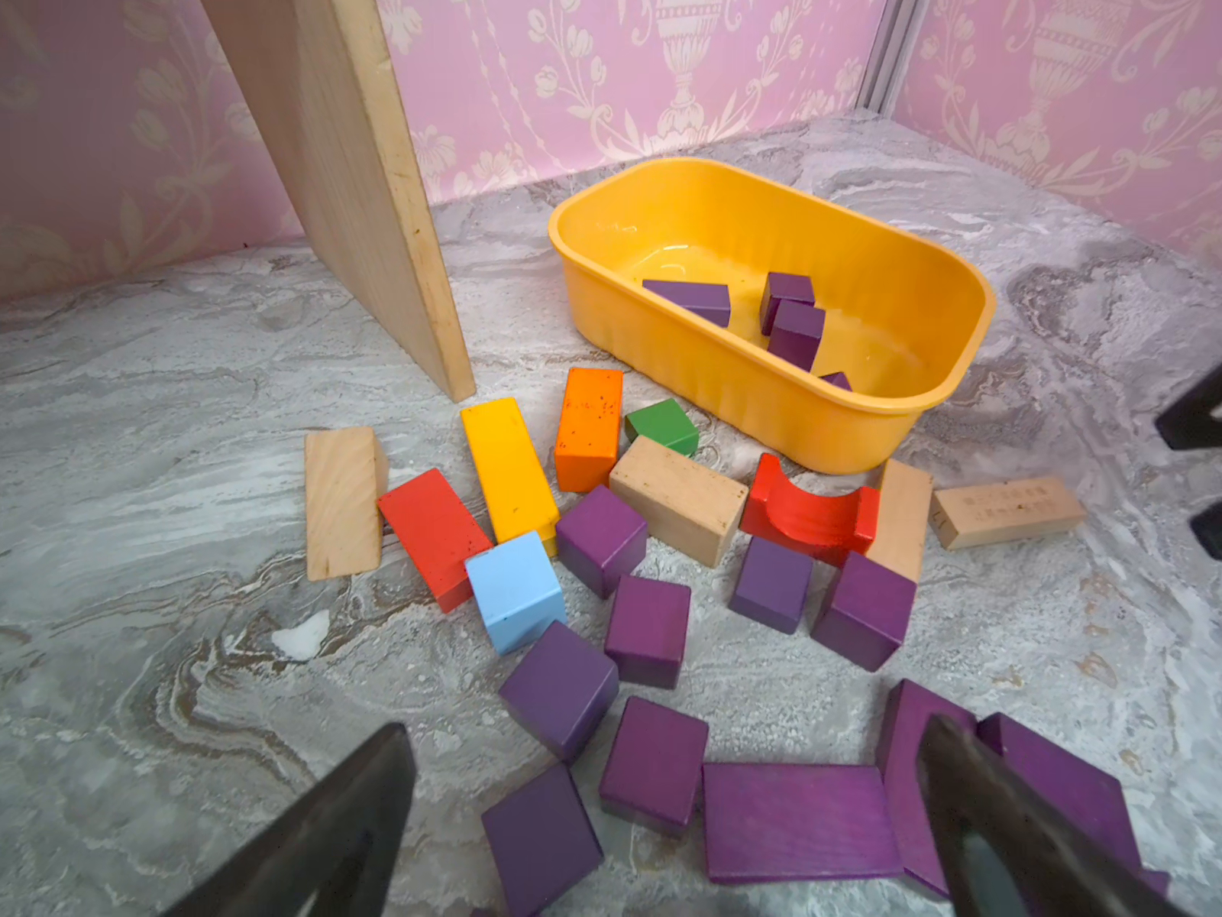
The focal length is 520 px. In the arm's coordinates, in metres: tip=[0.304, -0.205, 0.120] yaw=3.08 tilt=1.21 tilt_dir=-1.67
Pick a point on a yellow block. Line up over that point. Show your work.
Yellow block: at (508, 466)
Going straight down, the gripper lands at: (643, 828)
Error right in the picture: about -0.070 m
Error up in the picture: about 0.139 m
Picture right, in the arm's axes = (cos(yaw), sin(yaw)) = (cos(3.08), sin(3.08)) = (-0.998, 0.062)
Picture up, in the arm's axes = (-sin(yaw), cos(yaw)) = (-0.062, -0.998)
Move = error right * picture right + error up * picture up = -0.070 * (-0.998, 0.062) + 0.139 * (-0.062, -0.998) = (0.061, -0.143) m
New position = tip + move = (0.304, -0.205) + (0.061, -0.143) = (0.365, -0.348) m
Distance to move = sqrt(0.061^2 + (-0.143)^2) = 0.155 m
Lined up before moving (within 0.02 m)? 0.155 >= 0.02, so no
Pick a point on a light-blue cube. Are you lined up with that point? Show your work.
Light-blue cube: at (513, 578)
Going straight down, the gripper lands at: (643, 828)
Error right in the picture: about -0.054 m
Error up in the picture: about 0.076 m
Picture right, in the arm's axes = (cos(yaw), sin(yaw)) = (cos(3.08), sin(3.08)) = (-0.998, 0.062)
Picture up, in the arm's axes = (-sin(yaw), cos(yaw)) = (-0.062, -0.998)
Move = error right * picture right + error up * picture up = -0.054 * (-0.998, 0.062) + 0.076 * (-0.062, -0.998) = (0.049, -0.079) m
New position = tip + move = (0.304, -0.205) + (0.049, -0.079) = (0.353, -0.284) m
Distance to move = sqrt(0.049^2 + (-0.079)^2) = 0.093 m
Lined up (within 0.02 m)? 0.093 >= 0.02, so no
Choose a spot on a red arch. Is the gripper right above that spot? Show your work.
Red arch: at (823, 526)
Going straight down, the gripper lands at: (643, 828)
Error right in the picture: about 0.084 m
Error up in the picture: about 0.115 m
Picture right, in the arm's axes = (cos(yaw), sin(yaw)) = (cos(3.08), sin(3.08)) = (-0.998, 0.062)
Picture up, in the arm's axes = (-sin(yaw), cos(yaw)) = (-0.062, -0.998)
Move = error right * picture right + error up * picture up = 0.084 * (-0.998, 0.062) + 0.115 * (-0.062, -0.998) = (-0.091, -0.110) m
New position = tip + move = (0.304, -0.205) + (-0.091, -0.110) = (0.213, -0.315) m
Distance to move = sqrt((-0.091)^2 + (-0.110)^2) = 0.143 m
Lined up (within 0.02 m)? 0.143 >= 0.02, so no
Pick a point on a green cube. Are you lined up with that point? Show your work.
Green cube: at (661, 422)
Going straight down, the gripper lands at: (643, 828)
Error right in the picture: about 0.004 m
Error up in the picture: about 0.172 m
Picture right, in the arm's axes = (cos(yaw), sin(yaw)) = (cos(3.08), sin(3.08)) = (-0.998, 0.062)
Picture up, in the arm's axes = (-sin(yaw), cos(yaw)) = (-0.062, -0.998)
Move = error right * picture right + error up * picture up = 0.004 * (-0.998, 0.062) + 0.172 * (-0.062, -0.998) = (-0.015, -0.171) m
New position = tip + move = (0.304, -0.205) + (-0.015, -0.171) = (0.289, -0.376) m
Distance to move = sqrt((-0.015)^2 + (-0.171)^2) = 0.172 m
Lined up (within 0.02 m)? 0.172 >= 0.02, so no
